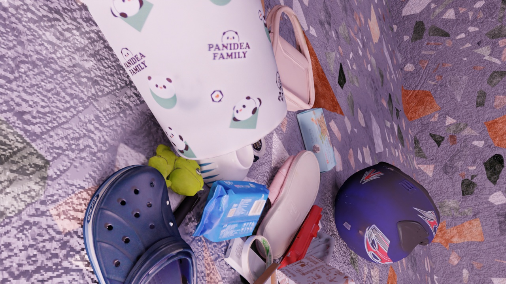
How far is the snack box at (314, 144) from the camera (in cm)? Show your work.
Opposite edges: (308, 109), (325, 171)
Real size across the view ≈ 17.9 cm
Size in pixels = √((325 - 308)² + (171 - 109)²) = 64 px
Focal length ≈ 360 px
Distance = focal length · real size / size in pixels = 360 · 17.9 / 64 = 100.7 cm
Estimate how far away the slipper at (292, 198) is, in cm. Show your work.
Opposite edges: (313, 153), (266, 239)
Real size across the view ≈ 21.2 cm
Size in pixels = √((313 - 266)² + (239 - 153)²) = 98 px
Distance = focal length · real size / size in pixels = 360 · 21.2 / 98 = 77.9 cm
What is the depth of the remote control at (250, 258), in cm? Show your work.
Opposite edges: (251, 236), (251, 283)
Real size across the view ≈ 8.7 cm
Size in pixels = 283 - 236 = 47 px
Distance = focal length · real size / size in pixels = 360 · 8.7 / 47 = 66.6 cm
